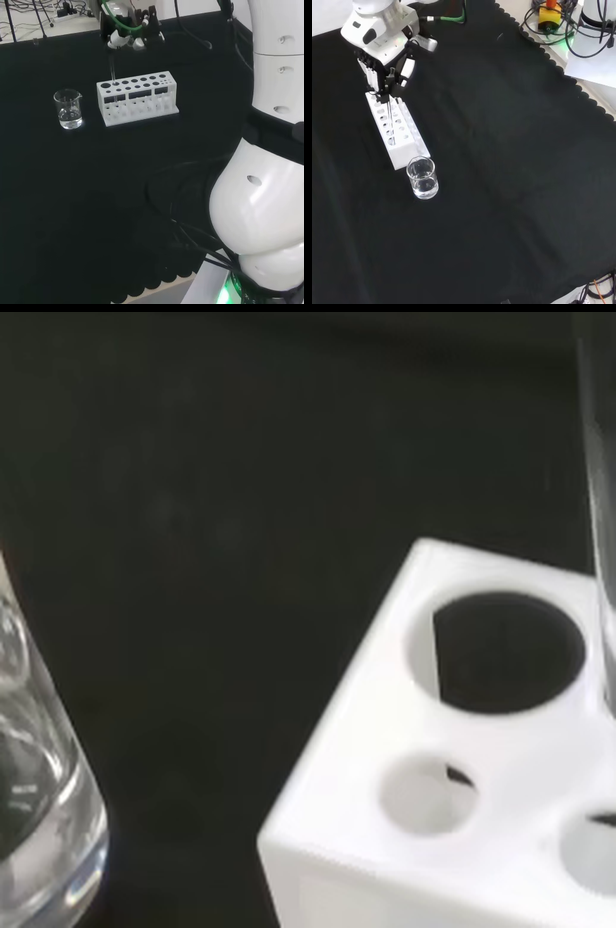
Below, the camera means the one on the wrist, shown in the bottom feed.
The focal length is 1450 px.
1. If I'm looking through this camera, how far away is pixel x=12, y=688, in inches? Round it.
10 in
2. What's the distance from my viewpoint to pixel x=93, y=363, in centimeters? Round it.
45 cm
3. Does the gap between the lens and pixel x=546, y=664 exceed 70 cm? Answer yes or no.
no
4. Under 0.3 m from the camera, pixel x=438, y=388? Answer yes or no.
no
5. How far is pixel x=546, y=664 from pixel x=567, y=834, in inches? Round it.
5 in
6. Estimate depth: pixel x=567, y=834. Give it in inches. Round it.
9 in
